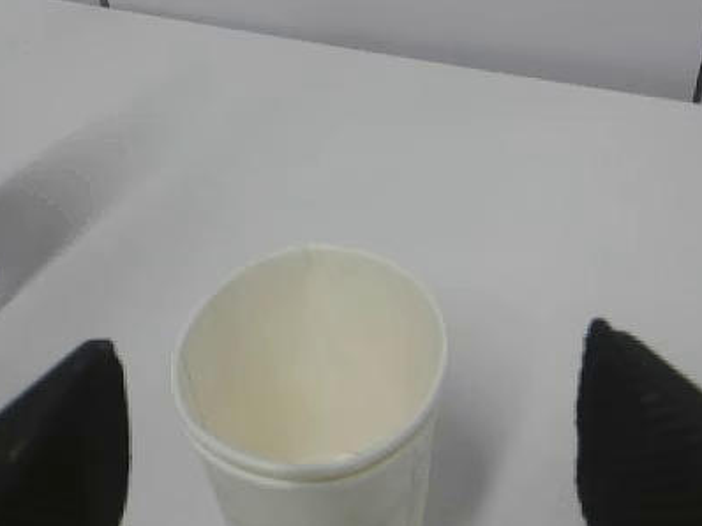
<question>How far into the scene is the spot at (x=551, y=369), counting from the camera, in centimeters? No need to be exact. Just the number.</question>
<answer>32</answer>
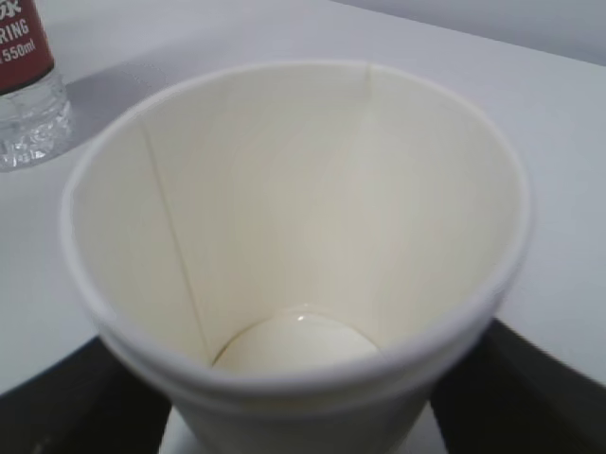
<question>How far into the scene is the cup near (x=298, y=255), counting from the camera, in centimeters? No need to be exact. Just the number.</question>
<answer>13</answer>
